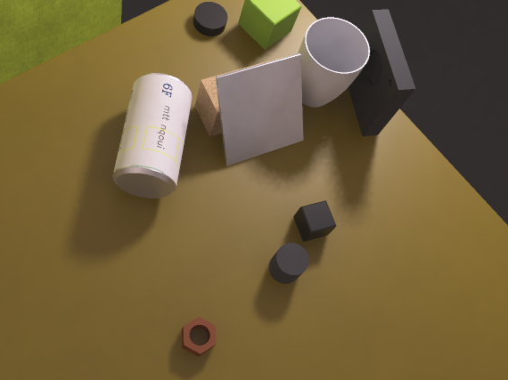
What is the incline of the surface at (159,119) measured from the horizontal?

About 5°.

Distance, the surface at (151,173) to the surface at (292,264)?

About 173mm.

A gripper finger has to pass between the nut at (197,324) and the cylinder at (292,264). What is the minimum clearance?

About 87mm.

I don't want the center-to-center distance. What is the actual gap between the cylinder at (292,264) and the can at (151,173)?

About 125mm.

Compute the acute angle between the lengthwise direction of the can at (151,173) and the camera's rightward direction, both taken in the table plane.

About 84°.

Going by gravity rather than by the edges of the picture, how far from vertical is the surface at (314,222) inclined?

About 89°.

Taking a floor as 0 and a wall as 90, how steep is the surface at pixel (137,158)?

About 19°.

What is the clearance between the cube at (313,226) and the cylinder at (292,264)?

About 21mm.

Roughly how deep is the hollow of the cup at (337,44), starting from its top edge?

About 91mm.

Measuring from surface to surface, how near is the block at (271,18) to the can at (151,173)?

About 140mm.

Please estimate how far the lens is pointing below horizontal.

About 62°.

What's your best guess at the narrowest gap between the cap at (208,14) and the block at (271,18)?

About 16mm.

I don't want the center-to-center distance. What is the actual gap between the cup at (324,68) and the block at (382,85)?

About 12mm.

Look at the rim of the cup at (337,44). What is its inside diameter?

About 73mm.

